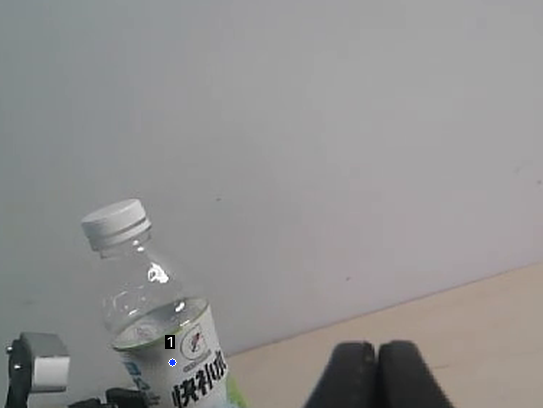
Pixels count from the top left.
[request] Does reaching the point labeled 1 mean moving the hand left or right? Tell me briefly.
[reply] The point labeled 1? left.
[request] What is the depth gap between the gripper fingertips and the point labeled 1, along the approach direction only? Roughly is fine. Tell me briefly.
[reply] 30 cm from the fingertips.
